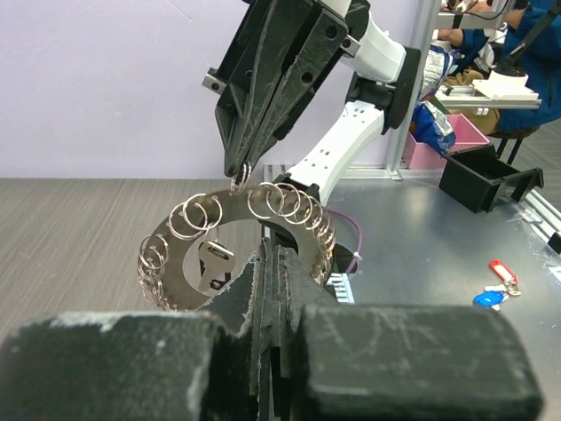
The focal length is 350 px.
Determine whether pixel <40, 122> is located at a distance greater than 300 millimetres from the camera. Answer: Yes
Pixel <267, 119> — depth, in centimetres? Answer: 22.1 centimetres
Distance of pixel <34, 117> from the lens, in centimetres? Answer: 70.3 centimetres
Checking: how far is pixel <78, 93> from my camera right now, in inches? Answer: 26.8 inches
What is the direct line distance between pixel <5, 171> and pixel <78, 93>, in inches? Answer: 10.7 inches
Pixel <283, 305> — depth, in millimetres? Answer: 82 millimetres
